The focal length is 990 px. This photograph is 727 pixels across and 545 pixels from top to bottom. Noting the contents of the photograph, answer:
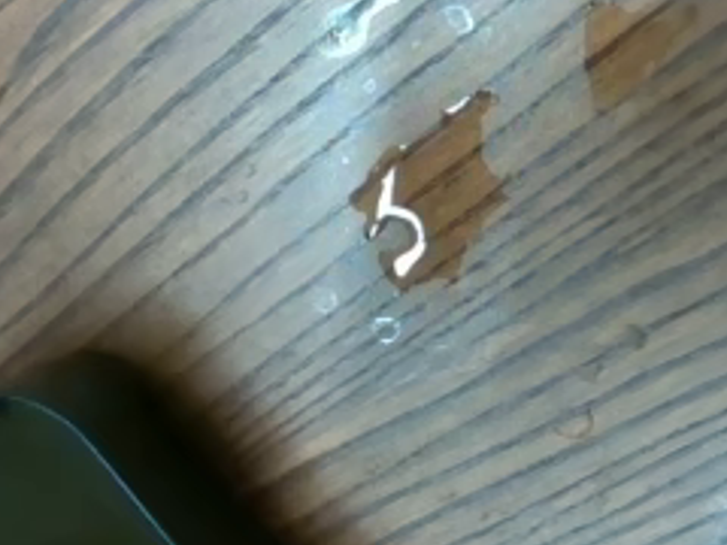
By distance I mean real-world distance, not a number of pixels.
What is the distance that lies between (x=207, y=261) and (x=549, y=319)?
0.267ft

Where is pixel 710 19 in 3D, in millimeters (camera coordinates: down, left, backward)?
(-52, -71, -198)

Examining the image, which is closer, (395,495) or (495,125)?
(495,125)

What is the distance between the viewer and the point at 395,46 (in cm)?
21.2

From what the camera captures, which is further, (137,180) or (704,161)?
(137,180)

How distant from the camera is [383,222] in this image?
8.82 inches

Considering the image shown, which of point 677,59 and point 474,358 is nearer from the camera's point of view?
point 677,59

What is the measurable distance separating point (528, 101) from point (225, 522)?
0.402 ft

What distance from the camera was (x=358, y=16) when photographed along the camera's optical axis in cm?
21.2

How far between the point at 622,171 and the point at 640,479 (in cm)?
7.4

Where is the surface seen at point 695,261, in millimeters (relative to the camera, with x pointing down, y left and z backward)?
(-2, -73, -212)

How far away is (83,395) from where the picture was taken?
0.22m

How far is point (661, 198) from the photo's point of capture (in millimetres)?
210

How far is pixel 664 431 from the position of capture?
224 millimetres

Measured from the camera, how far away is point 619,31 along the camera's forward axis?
0.20 meters

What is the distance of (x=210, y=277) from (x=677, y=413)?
0.11 m

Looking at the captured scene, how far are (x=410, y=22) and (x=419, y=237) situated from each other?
0.05m

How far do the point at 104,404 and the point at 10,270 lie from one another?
4.8 cm

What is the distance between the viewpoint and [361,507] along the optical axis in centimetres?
24.6

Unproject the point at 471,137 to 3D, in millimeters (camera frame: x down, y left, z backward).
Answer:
(-29, -24, -215)

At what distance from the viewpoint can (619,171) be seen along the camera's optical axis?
21.0 centimetres
